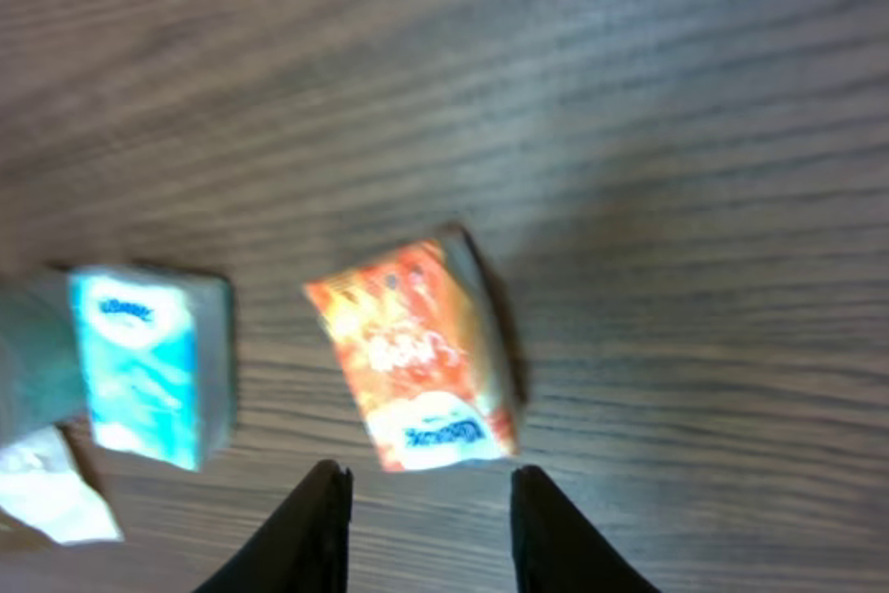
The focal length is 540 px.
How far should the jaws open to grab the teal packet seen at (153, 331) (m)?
0.055 m

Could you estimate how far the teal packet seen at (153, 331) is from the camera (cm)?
19.3 cm

